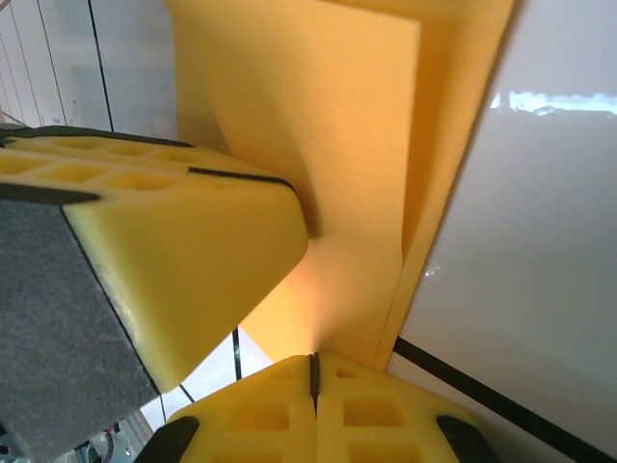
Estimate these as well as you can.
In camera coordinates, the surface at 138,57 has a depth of 0.132m.
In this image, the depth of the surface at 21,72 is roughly 0.322m.
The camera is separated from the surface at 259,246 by 0.069m.
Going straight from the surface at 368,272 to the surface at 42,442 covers 0.066m.
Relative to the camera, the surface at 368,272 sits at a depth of 0.074m.
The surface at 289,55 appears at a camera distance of 0.073m.
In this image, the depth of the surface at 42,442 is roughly 0.067m.
